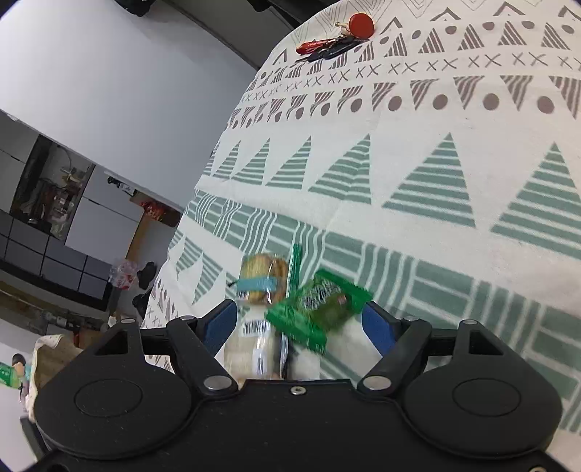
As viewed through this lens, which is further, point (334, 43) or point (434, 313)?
point (334, 43)

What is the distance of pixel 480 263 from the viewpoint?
0.126 meters

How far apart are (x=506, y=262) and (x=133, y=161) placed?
1403 millimetres

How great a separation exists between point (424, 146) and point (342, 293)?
12.6 centimetres

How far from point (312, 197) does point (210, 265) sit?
0.586ft

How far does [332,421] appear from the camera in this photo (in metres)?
0.045

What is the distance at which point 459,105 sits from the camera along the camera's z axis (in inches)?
6.57

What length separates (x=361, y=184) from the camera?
21.3 centimetres

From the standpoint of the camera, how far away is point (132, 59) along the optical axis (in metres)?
0.922

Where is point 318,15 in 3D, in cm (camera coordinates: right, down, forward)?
(3.6, -40.4, 36.4)

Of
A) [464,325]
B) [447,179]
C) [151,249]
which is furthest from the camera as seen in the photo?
[151,249]

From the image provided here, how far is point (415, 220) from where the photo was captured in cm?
16.8

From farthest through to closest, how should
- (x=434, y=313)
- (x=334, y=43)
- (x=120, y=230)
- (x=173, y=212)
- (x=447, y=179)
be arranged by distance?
1. (x=120, y=230)
2. (x=173, y=212)
3. (x=334, y=43)
4. (x=447, y=179)
5. (x=434, y=313)

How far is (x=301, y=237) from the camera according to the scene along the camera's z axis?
0.796 ft

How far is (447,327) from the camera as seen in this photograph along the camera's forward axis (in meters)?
0.128

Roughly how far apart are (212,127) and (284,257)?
1317 mm

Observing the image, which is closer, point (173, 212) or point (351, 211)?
point (351, 211)

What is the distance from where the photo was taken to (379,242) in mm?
182

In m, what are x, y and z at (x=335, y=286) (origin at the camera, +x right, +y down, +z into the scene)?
(0.025, 0.031, 0.177)

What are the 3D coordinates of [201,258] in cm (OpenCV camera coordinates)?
(-13.9, 2.7, 37.1)

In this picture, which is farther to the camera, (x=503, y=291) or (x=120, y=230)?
(x=120, y=230)

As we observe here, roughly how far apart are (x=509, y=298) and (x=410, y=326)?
0.074 metres

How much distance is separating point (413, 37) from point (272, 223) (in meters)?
0.273
